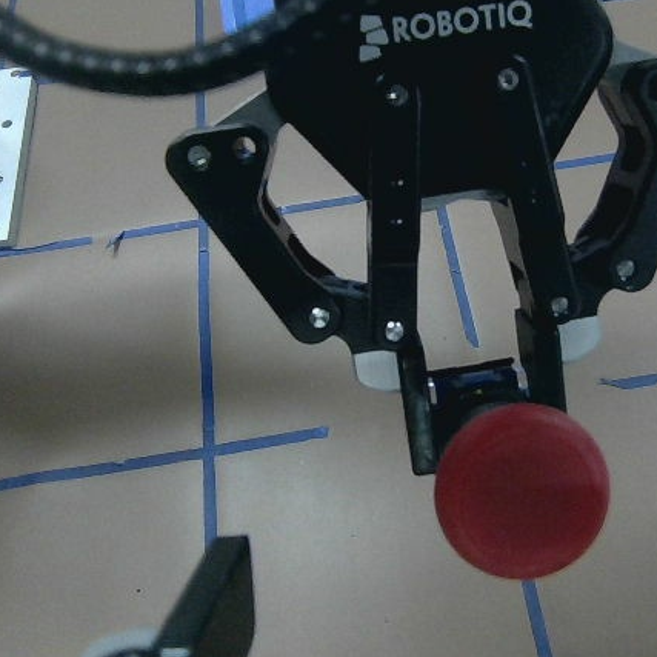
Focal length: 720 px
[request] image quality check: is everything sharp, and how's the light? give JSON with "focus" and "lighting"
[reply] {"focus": "mostly clear, but the cable at the top and the dark part at the bottom are blurry", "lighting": "enough to see by, a bit uneven, with a soft dark shadow on the left"}
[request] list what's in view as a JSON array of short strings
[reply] ["black Robotiq gripper", "round red object with a black base", "blue tape lines", "brown work surface", "black ribbed cable", "light metal plate with holes at the left edge", "blurry dark finger-like part at the bottom"]
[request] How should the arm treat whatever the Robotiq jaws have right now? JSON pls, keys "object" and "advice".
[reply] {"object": "black piece with a round red top", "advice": "keep the jaws closed on the black part while moving, avoid knocking the red top, and lower it gently before opening"}
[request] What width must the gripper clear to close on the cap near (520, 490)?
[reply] 4.0 cm.
